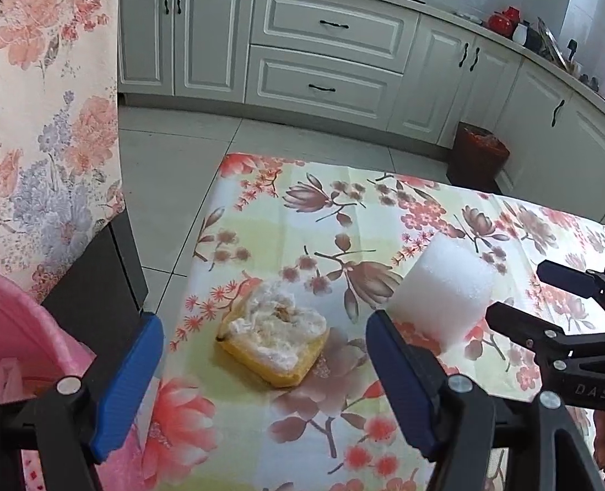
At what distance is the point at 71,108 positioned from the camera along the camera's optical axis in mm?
349

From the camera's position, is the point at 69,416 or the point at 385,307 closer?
the point at 69,416

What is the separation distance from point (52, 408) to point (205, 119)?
176.9 cm

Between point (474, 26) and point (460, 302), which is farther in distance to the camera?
point (474, 26)

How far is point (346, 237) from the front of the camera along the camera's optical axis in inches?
12.82

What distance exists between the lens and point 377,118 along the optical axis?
159.1 centimetres

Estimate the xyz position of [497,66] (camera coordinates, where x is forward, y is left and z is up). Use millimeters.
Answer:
(1294, -981, 847)

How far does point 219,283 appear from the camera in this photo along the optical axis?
0.264 m

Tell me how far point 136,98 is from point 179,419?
1.864 m

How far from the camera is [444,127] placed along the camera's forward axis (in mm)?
1583

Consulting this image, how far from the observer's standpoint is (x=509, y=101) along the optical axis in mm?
1389

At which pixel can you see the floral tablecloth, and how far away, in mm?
(311, 486), 175 mm

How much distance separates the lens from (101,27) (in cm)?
34.2

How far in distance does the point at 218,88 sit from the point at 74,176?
1325 mm

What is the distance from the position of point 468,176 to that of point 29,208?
1698 millimetres

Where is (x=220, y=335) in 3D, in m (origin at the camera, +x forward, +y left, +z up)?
(0.213, 0.053, -0.059)

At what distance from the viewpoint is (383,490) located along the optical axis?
17.7 centimetres
